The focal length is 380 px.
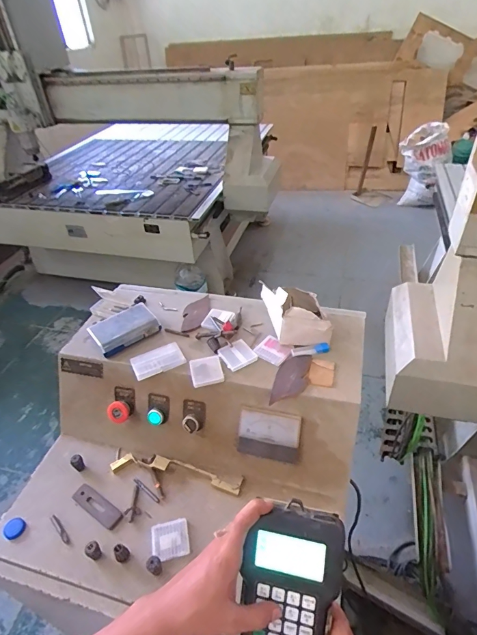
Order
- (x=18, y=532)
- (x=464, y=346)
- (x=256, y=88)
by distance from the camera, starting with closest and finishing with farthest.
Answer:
(x=18, y=532) → (x=464, y=346) → (x=256, y=88)

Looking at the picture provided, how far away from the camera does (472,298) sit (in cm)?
97.3

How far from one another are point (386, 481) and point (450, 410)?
66.8 centimetres

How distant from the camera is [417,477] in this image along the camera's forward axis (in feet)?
4.361

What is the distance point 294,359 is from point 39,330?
237.0 cm

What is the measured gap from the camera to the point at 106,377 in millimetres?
714

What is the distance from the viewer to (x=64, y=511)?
643mm

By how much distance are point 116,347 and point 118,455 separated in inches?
7.97

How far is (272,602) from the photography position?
402 millimetres

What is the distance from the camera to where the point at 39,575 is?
0.570 meters

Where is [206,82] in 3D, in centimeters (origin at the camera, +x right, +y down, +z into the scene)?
(-17.4, -128.4, 209.3)

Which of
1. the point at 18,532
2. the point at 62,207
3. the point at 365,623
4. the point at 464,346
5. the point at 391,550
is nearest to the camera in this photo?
the point at 18,532

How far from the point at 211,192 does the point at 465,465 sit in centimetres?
181.4

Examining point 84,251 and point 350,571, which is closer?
point 350,571

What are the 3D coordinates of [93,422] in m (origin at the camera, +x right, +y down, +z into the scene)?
(-0.280, 0.203, 0.737)

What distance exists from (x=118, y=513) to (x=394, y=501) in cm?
127.3

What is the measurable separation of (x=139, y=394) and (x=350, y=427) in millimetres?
368

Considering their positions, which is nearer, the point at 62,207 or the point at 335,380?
the point at 335,380

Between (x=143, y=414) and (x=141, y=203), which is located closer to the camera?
(x=143, y=414)

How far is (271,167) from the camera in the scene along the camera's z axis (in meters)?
2.344

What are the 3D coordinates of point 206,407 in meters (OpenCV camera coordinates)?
(-0.056, 0.155, 0.659)

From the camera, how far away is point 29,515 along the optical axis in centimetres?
64.0

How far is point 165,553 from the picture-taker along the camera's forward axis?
0.576 m
